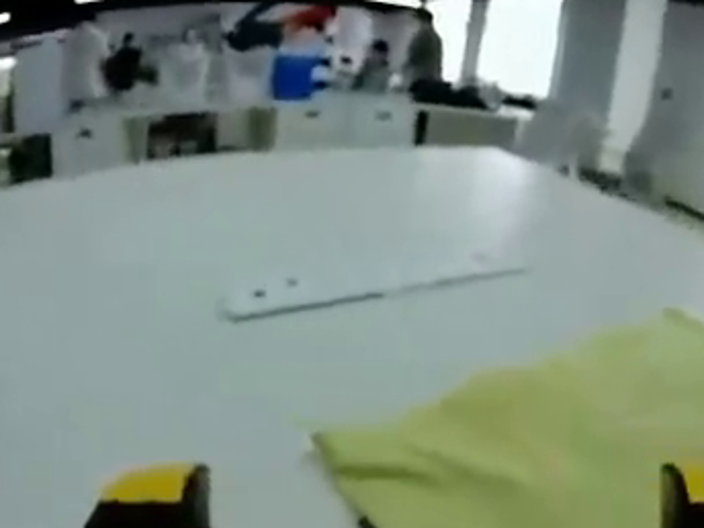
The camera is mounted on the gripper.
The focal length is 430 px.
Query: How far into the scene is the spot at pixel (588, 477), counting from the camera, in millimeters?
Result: 178 millimeters
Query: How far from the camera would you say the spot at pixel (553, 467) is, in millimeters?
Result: 188 millimeters
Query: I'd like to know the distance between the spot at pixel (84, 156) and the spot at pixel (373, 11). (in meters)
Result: 5.604 meters
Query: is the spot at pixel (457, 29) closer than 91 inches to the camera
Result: no
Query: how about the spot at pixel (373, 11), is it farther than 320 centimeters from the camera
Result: yes
